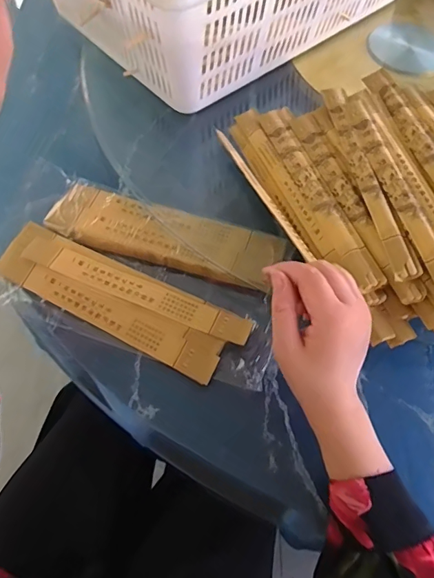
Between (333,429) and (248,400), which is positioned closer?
(333,429)

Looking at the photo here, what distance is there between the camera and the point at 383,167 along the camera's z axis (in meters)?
0.461

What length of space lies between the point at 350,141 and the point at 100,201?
0.288m

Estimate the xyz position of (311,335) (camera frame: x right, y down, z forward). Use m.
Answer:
(0.073, 0.036, 0.342)

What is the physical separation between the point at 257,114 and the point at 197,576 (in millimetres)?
579

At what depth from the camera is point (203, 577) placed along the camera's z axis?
56.2 centimetres

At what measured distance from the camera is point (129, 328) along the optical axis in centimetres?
45.8

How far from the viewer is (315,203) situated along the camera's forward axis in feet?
1.542

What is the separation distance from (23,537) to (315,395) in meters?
0.446

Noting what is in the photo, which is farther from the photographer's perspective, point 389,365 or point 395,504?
point 389,365

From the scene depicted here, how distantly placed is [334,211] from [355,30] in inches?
14.30

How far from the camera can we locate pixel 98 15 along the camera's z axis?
55.3 cm

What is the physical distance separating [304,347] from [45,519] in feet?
1.478

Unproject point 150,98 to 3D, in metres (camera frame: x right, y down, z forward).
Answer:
(-0.091, -0.261, 0.616)

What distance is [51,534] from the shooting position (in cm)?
56.3

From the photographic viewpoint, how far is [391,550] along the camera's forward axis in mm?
322

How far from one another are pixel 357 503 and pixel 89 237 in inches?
14.68

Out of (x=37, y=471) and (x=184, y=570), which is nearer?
(x=184, y=570)

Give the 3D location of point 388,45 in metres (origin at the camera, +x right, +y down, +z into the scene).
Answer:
(0.247, -0.353, 0.648)

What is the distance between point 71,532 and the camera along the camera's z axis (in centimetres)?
56.7

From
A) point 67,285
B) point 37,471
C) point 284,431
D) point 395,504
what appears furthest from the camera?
point 37,471

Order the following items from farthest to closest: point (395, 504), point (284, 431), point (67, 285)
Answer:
point (67, 285) → point (284, 431) → point (395, 504)

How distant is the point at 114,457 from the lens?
658 millimetres
